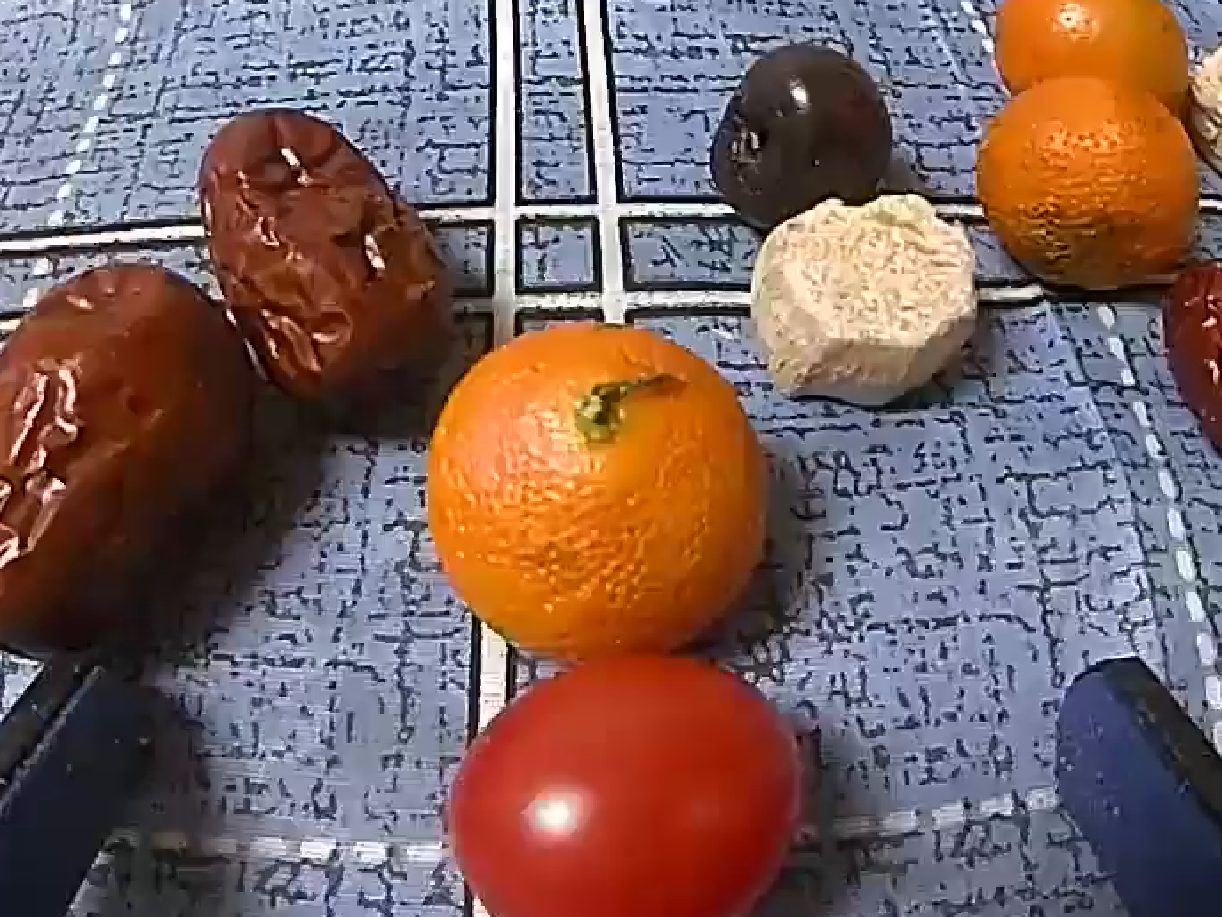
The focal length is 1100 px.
Pushing the dark plum leftward: does that bring it nearer the image centre?
(A) no
(B) yes
B

Would a gripper starting at the left edge of the image have less or more risk of hitting the dark plum than one at the right edge?
(A) more
(B) less
B

